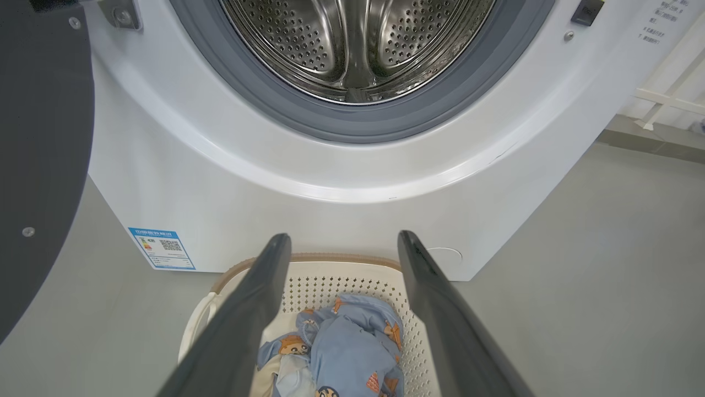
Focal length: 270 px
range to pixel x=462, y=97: 28.0 cm
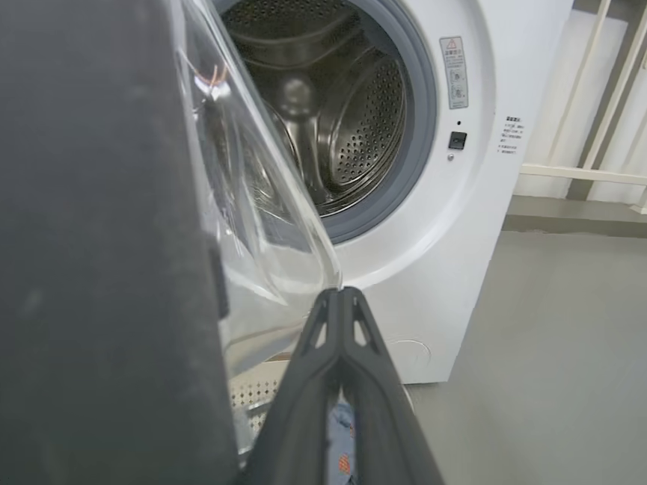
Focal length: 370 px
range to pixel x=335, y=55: 64.2 cm
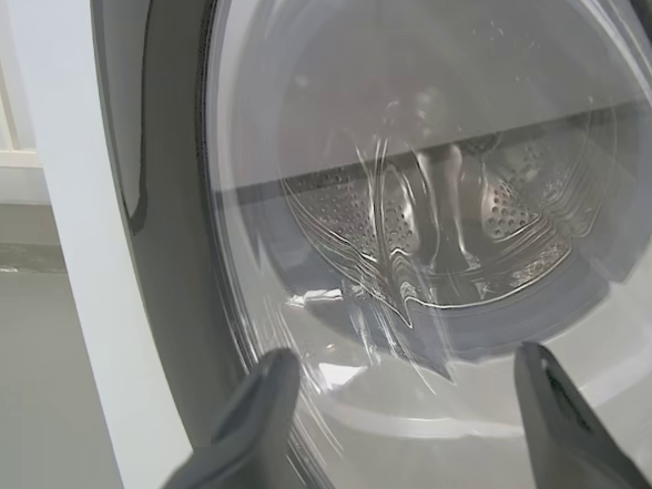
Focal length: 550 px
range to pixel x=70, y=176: 41.2 cm
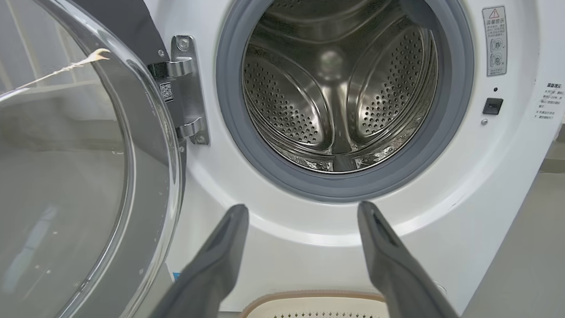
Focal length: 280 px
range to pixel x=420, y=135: 38.1 cm
